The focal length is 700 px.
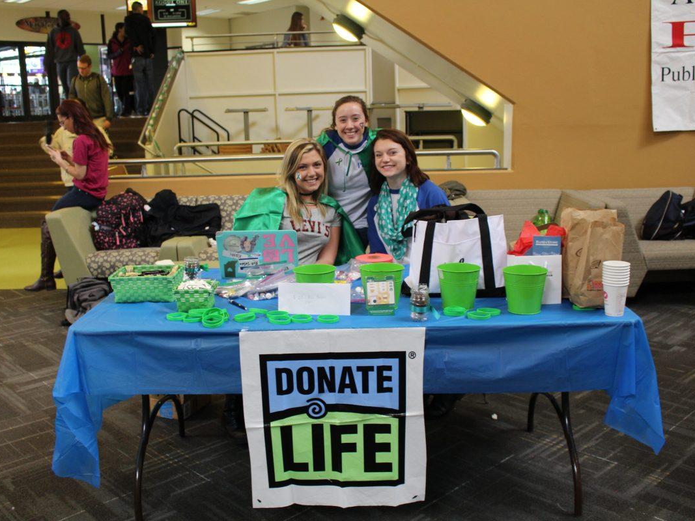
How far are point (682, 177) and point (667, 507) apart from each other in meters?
3.86

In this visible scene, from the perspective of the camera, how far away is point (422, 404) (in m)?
2.11

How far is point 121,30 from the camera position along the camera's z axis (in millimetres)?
10618

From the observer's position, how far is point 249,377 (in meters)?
2.08

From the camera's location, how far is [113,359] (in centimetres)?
212

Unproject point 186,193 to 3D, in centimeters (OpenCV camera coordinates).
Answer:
(-129, -53, 560)

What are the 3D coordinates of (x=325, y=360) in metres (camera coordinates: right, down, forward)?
(-0.07, 0.30, 2.08)

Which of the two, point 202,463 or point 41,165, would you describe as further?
point 41,165

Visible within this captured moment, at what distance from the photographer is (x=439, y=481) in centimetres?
250

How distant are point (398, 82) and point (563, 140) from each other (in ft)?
20.1

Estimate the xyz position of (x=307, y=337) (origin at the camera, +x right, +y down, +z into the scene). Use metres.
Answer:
(-0.12, 0.22, 2.05)

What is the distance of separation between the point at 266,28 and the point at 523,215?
1425 centimetres

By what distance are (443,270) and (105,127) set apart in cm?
692

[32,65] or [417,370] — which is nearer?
[417,370]

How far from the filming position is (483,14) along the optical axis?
17.2 ft

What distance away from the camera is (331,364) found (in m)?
2.08

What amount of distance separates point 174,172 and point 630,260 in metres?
3.86

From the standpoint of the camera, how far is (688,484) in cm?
245

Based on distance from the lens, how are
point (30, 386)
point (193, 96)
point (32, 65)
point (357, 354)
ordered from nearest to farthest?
1. point (357, 354)
2. point (30, 386)
3. point (193, 96)
4. point (32, 65)

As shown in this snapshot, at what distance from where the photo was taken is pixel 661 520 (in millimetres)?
2233

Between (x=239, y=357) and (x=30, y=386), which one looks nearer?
(x=239, y=357)

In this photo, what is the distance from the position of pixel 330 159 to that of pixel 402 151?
48 cm

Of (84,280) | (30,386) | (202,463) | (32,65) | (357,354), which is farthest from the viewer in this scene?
(32,65)
